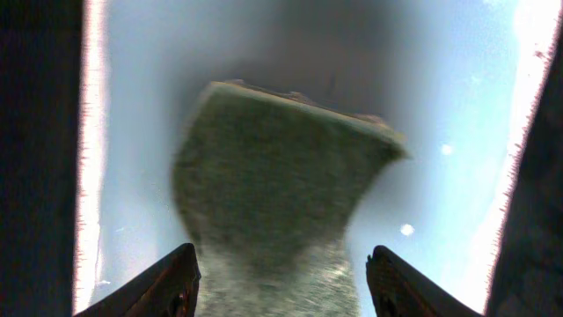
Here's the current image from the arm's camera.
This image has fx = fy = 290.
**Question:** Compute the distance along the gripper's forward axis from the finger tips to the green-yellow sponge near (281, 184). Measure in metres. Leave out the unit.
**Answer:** 0.011

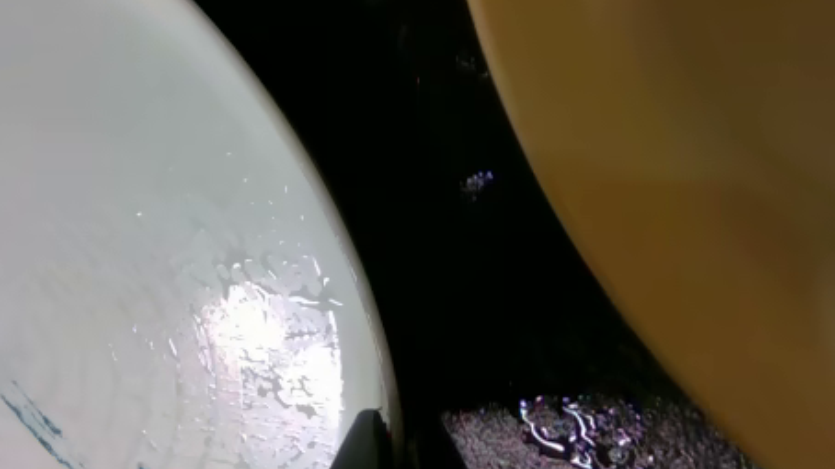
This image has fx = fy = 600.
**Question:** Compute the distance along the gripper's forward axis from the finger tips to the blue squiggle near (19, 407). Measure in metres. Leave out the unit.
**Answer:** 0.025

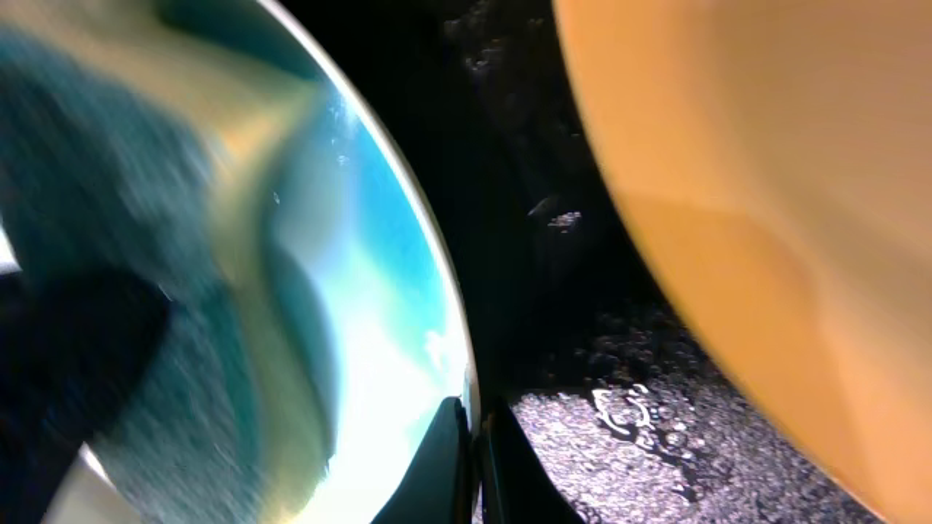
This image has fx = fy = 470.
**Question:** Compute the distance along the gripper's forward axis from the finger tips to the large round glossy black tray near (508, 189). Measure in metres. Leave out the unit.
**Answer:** 0.015

